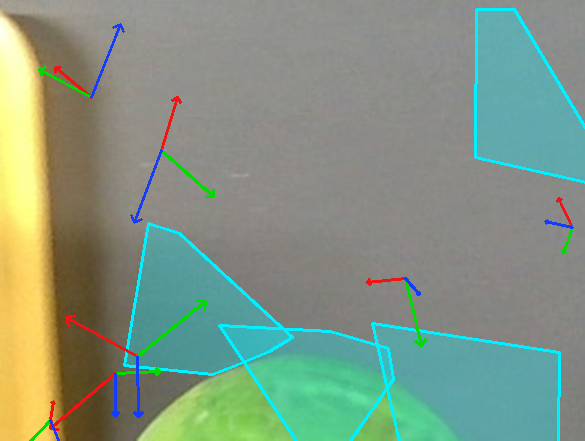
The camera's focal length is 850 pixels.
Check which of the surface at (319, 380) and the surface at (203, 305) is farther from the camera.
the surface at (203, 305)
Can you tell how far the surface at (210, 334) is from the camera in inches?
about 15.8 in
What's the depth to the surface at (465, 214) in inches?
about 14.6 in
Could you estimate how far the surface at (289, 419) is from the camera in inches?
about 5.8 in
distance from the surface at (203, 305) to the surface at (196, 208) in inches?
about 1.8 in
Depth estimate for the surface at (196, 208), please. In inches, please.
about 15.5 in
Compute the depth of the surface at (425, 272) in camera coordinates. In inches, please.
about 14.9 in
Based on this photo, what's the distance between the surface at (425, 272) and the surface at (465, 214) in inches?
about 1.2 in
